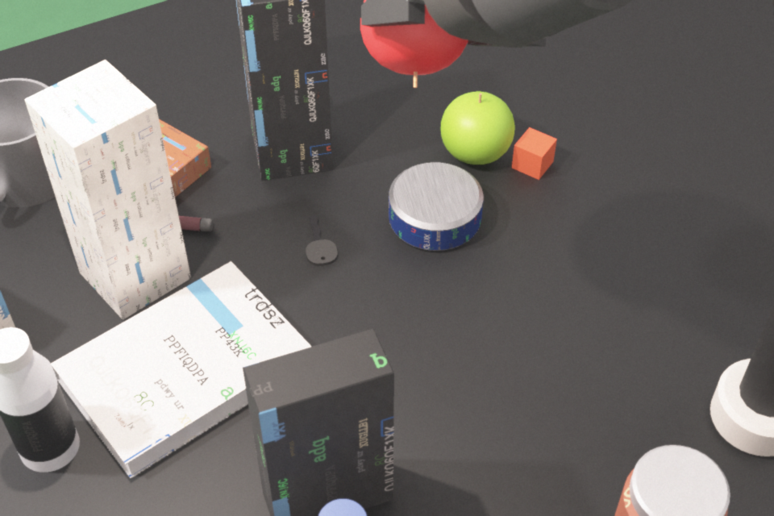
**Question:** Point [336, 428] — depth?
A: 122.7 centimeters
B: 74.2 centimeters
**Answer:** B: 74.2 centimeters

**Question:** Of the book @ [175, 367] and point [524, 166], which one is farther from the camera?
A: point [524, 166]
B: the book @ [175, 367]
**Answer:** A: point [524, 166]

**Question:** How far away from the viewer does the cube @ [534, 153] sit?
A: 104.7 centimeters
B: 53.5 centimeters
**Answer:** A: 104.7 centimeters

